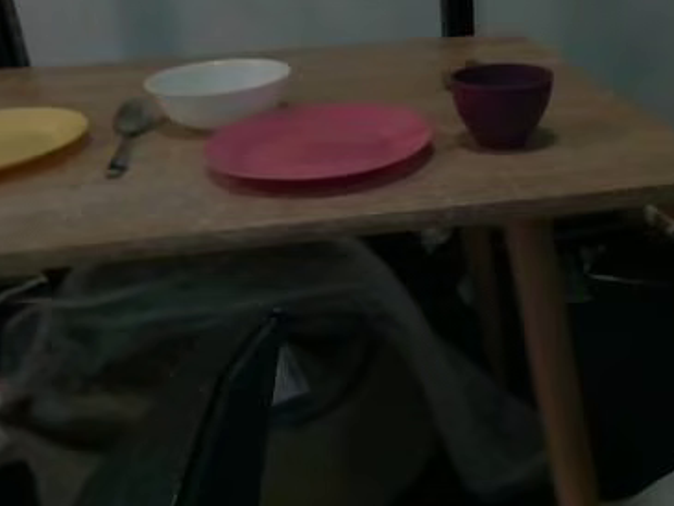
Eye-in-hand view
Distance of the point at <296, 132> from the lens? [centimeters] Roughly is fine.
68
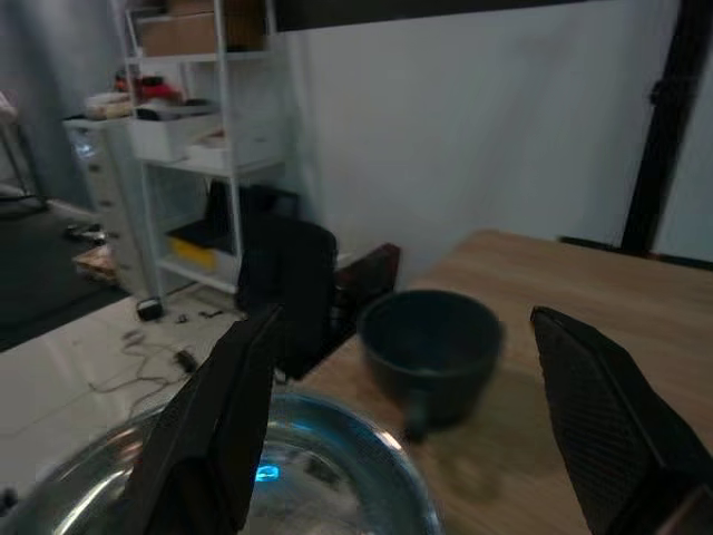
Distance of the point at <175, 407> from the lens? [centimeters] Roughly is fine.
7
